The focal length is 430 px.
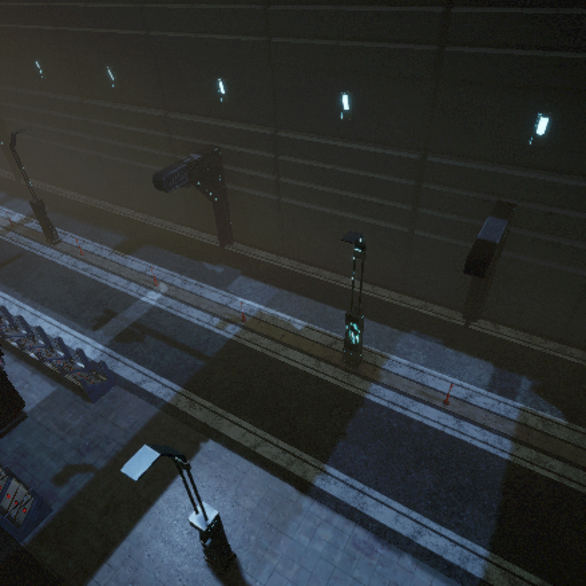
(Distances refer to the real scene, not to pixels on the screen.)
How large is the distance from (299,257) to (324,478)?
1105cm

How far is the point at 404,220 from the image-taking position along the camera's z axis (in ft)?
53.5

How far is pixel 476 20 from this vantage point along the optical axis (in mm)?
11936

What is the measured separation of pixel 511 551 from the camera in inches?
410

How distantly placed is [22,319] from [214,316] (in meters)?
7.36

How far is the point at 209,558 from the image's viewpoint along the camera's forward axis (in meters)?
10.1

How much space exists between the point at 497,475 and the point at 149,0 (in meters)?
20.6

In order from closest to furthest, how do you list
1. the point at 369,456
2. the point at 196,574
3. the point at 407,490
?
1. the point at 196,574
2. the point at 407,490
3. the point at 369,456

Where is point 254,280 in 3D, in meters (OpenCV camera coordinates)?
(-1.76, -0.54, 19.54)

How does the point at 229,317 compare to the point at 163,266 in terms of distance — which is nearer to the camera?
the point at 229,317

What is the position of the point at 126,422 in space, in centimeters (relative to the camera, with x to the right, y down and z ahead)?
(-547, 425, 1373)

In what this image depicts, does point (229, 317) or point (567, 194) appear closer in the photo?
point (567, 194)

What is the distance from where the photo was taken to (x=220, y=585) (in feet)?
32.8

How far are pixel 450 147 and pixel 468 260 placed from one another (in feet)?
14.8

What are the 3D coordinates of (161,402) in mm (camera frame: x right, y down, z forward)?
(-4498, 3732, 14325)

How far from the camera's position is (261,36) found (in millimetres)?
15499

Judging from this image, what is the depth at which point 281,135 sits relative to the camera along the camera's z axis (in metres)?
17.1

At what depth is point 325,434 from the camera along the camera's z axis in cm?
1315

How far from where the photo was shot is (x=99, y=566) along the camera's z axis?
1037 cm

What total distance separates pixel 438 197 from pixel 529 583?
11424mm

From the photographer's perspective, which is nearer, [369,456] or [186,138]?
[369,456]

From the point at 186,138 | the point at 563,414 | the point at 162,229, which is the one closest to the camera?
the point at 563,414

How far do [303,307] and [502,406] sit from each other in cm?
815
